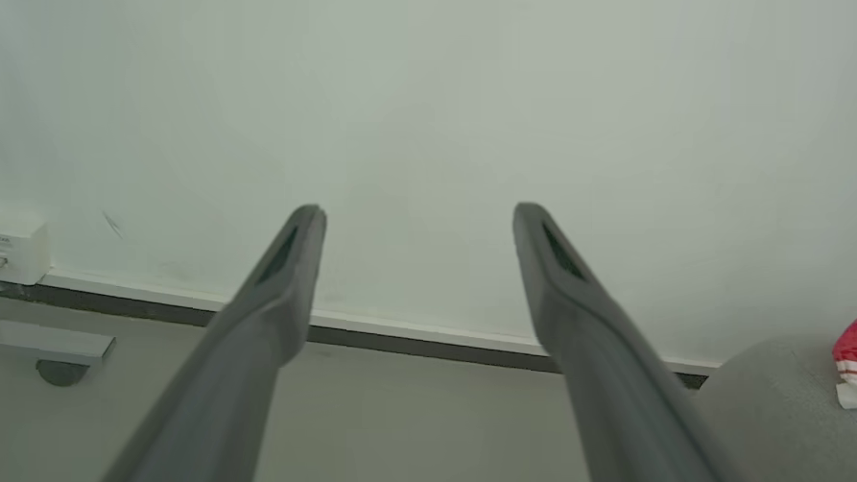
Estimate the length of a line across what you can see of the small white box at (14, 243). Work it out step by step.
Actual span ≈ 10.6 cm
Edge pixels: (11, 213), (18, 283)
Span in the image = √((18 − 11)² + (283 − 213)²) = 70 px
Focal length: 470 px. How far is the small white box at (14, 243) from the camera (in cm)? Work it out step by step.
Depth = focal length × actual span / span in the image = 470 × 10.6 / 70 = 71.2 cm
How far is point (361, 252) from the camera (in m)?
0.744
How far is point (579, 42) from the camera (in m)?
0.617
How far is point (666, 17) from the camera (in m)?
0.606
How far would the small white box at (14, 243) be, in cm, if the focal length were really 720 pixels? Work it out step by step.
Depth = focal length × actual span / span in the image = 720 × 10.6 / 70 = 109.0 cm
